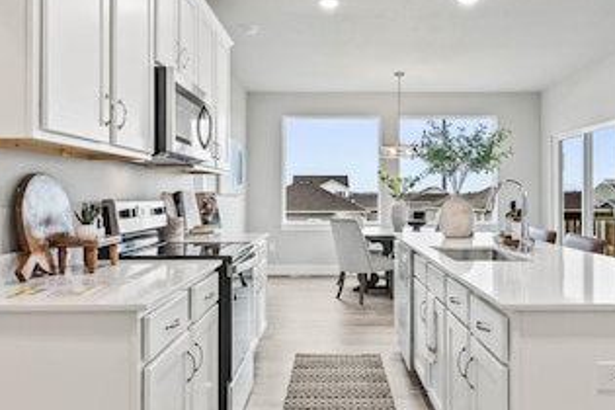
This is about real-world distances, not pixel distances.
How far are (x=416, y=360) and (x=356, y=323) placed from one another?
1869 millimetres

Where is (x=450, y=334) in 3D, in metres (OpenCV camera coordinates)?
(0.58, 0.53, 2.48)

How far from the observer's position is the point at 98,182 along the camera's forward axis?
3080mm

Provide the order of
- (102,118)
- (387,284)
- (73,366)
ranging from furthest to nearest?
(387,284) > (102,118) > (73,366)

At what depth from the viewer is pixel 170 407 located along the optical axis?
197cm

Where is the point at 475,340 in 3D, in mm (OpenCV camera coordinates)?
(559, 450, 2025)

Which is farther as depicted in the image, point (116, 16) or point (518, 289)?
point (116, 16)

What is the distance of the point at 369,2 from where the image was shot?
4567mm

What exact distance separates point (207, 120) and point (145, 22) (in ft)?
3.37

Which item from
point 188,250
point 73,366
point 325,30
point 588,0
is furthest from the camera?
point 325,30

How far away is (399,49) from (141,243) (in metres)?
3.57

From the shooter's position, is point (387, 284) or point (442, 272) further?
point (387, 284)

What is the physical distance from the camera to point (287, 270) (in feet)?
27.8

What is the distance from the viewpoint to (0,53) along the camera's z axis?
1.76 metres

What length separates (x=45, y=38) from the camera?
1815mm

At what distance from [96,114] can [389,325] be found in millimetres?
3674

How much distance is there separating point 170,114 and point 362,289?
4.01 meters

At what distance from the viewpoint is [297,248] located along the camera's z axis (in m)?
8.52

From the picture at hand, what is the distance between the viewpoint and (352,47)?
19.6ft

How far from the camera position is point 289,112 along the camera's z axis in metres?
8.49

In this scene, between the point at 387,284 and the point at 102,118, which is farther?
the point at 387,284

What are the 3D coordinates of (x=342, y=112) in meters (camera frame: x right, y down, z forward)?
(0.50, -1.27, 8.48)

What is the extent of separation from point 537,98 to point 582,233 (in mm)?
2114
